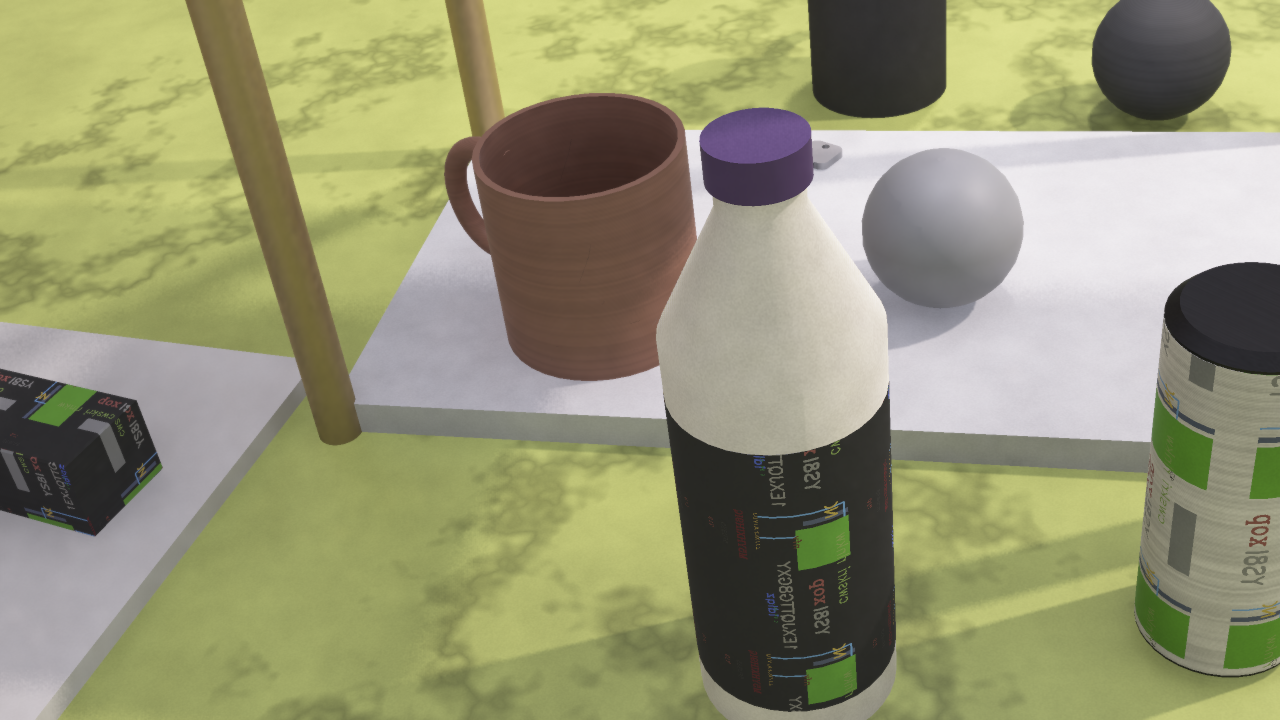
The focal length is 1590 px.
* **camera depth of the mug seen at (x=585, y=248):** 62.6 centimetres
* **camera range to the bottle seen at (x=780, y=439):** 44.5 centimetres
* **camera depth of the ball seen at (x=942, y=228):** 63.4 centimetres
